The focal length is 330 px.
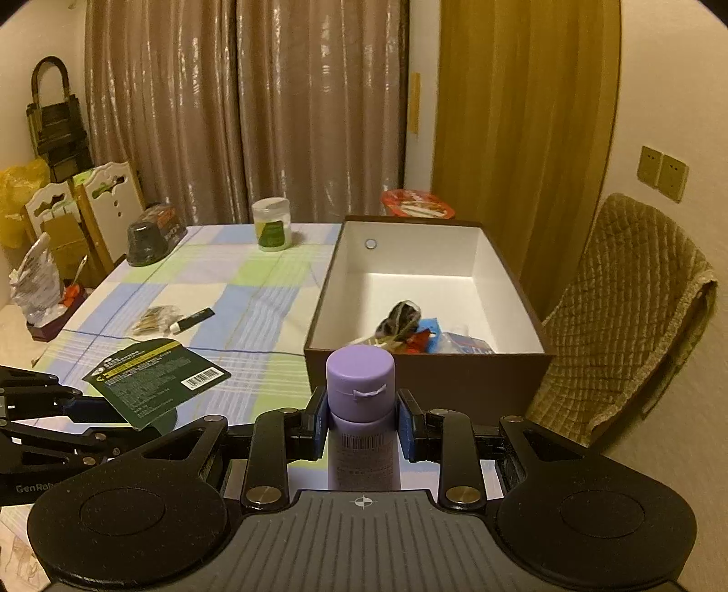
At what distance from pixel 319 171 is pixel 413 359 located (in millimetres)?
1521

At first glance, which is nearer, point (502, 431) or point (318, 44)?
point (502, 431)

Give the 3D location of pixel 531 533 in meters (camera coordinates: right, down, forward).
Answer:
(0.028, 0.037, 0.044)

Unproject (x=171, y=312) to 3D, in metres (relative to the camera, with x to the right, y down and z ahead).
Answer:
(-0.330, -0.005, 0.523)

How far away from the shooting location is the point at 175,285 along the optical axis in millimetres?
617

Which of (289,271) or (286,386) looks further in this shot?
(289,271)

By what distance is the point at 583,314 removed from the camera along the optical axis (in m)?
0.756

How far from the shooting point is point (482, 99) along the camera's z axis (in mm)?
645

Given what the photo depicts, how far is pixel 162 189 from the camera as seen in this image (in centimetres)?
158.0

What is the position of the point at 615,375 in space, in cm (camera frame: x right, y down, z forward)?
(55.1, 13.0, 58.4)

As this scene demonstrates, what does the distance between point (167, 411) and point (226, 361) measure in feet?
0.932

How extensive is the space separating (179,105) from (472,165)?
4.918 feet

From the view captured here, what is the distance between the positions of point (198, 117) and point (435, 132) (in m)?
1.322

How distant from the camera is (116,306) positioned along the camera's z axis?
558 millimetres

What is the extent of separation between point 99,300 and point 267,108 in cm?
129.7

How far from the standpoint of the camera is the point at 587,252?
2.458ft

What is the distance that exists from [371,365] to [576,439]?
31.60 inches

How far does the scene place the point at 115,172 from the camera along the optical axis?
1082 mm

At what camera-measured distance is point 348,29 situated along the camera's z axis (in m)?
1.126

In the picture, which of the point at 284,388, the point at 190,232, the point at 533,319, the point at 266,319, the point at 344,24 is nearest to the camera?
the point at 533,319

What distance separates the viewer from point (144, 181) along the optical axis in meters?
1.554

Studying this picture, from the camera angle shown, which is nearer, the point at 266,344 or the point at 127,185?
the point at 266,344

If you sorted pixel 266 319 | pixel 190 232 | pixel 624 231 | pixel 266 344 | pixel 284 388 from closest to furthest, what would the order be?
pixel 284 388, pixel 266 344, pixel 266 319, pixel 624 231, pixel 190 232
